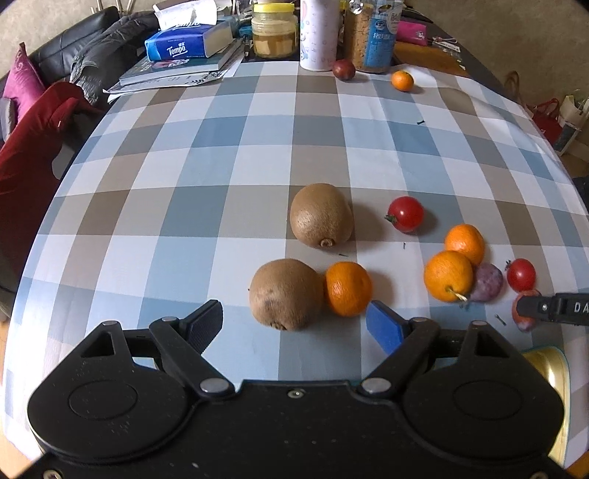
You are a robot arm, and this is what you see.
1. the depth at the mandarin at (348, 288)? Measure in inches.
7.5
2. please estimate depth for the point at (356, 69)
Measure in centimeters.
41.2
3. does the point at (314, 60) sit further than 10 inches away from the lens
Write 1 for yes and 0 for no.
1
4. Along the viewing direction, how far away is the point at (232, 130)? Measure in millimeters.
325
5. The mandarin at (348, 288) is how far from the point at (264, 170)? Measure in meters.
0.164
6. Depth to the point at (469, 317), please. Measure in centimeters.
20.6
